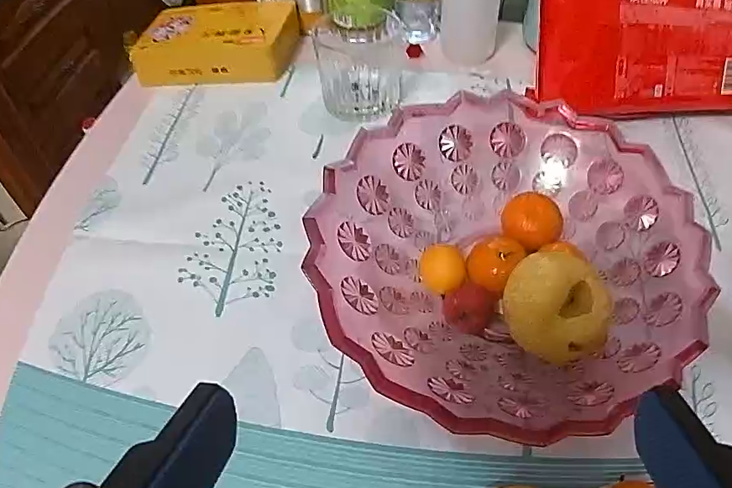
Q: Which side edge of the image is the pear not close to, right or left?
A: left
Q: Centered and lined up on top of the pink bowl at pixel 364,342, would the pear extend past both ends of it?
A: no
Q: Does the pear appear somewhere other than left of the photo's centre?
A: yes
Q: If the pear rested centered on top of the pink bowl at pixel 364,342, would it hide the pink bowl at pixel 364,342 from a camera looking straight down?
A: no
